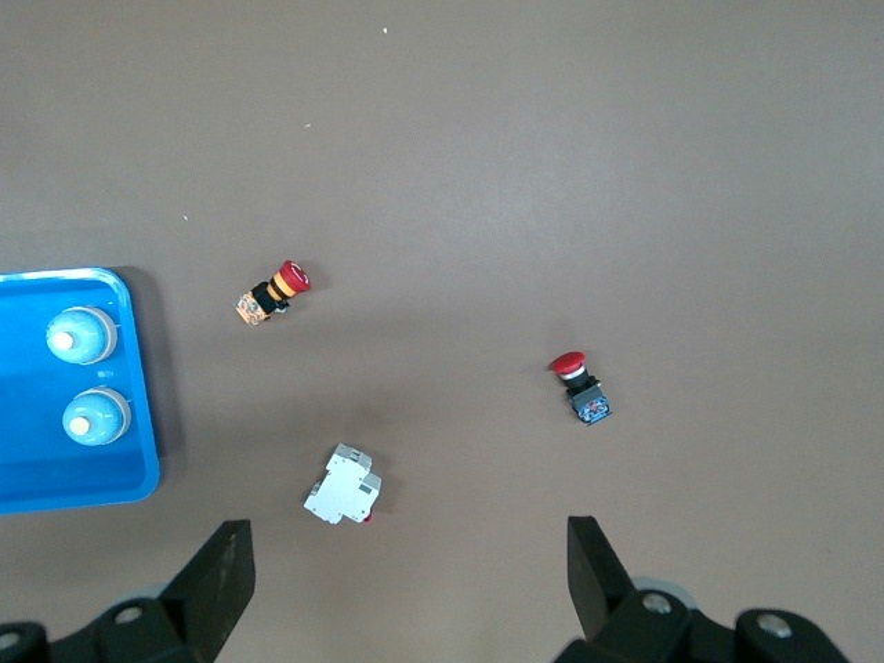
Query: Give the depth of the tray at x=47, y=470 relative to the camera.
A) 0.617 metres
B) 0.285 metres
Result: A) 0.617 metres
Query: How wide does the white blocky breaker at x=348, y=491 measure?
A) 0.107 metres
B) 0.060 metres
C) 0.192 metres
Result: B) 0.060 metres
